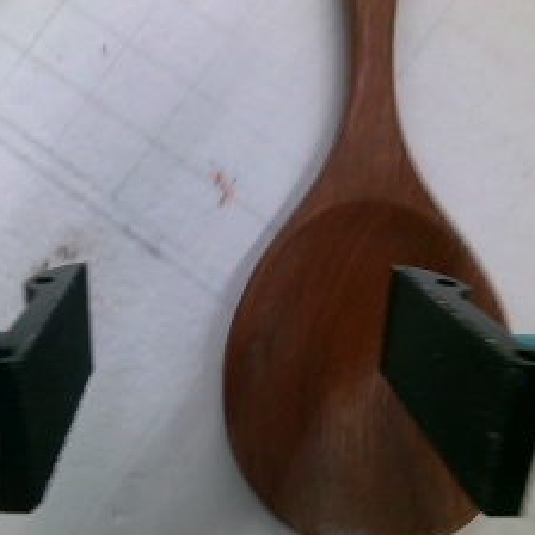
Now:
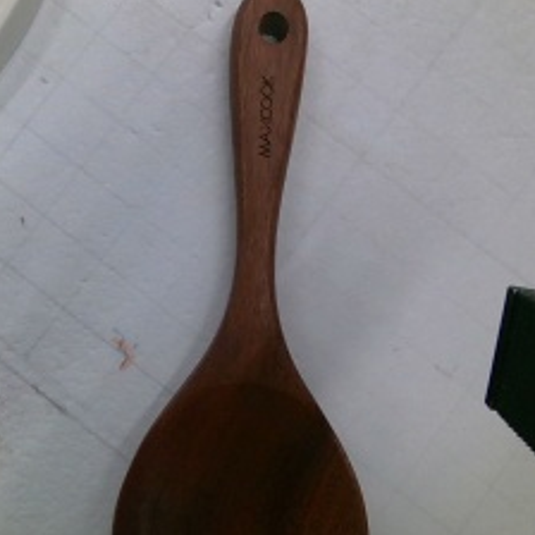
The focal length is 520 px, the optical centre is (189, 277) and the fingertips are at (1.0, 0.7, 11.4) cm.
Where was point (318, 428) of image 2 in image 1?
[451, 249]
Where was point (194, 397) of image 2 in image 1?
[309, 223]
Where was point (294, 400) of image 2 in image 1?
[425, 216]
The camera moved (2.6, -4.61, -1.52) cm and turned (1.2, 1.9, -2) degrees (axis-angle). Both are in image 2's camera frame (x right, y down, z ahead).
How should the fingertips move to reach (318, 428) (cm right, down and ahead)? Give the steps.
Same point in image 1: (451, 249)
Lens distortion: small
Corrected for the turn = (451, 249) rotated by (-1.2, -1.9, 2) degrees = (430, 269)
Shift in y = 269 - 428 = -159 px
Pixels from centre = 269 - 277 = -8 px
Depth = (focal length * move down - pixels from centre * move ahead) / shift = (520 * (-4.61) - (-8) * (-1.52)) / (-159) = (-2397.2 - 12.16) / (-159) = -2409.36 / (-159) = 15.2 cm
Right of the camera = (x - centre x) * depth / focal length = (318 - 189) * 15.2 / 520 = 3.8 cm
Down from the camera = (y - centre y) * depth / focal length = (428 - 277) * 15.2 / 520 = 4.4 cm
Offset = (right, down, depth) - fingertips = (3.8, 4.4, 15.2) - (1.0, 0.7, 11.4) = (2.8, 3.7, 3.8) cm
Between the fingers? no
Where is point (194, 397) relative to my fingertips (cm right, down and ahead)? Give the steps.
Same point in image 1: (309, 223)
Lens distortion: small
Corrected for the turn = (309, 223) rotated by (-1.2, -1.9, 2) degrees = (292, 238)
Shift in y = 238 - 397 = -159 px
Pixels from centre = 238 - 277 = -39 px
Depth = (focal length * move down - pixels from centre * move ahead) / shift = (520 * (-4.61) - (-39) * (-1.52)) / (-159) = (-2397.2 - 59.28) / (-159) = -2456.48 / (-159) = 15.4 cm
Right of the camera = (x - centre x) * depth / focal length = (194 - 189) * 15.4 / 520 = 0.1 cm
Down from the camera = (y - centre y) * depth / focal length = (397 - 277) * 15.4 / 520 = 3.6 cm
Offset = (right, down, depth) - fingertips = (0.1, 3.6, 15.4) - (1.0, 0.7, 11.4) = (-0.9, 2.9, 4.0) cm
Between the fingers? no
